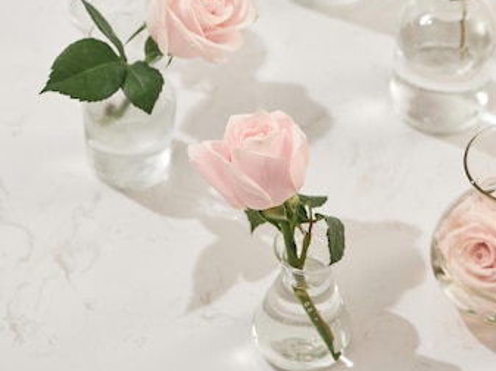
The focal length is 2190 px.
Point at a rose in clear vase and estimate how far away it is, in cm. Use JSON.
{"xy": [298, 246], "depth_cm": 137.9}
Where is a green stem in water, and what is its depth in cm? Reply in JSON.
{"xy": [303, 287], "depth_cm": 137.4}
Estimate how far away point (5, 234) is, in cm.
149.3
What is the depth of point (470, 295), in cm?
141.8
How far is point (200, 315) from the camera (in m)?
1.451
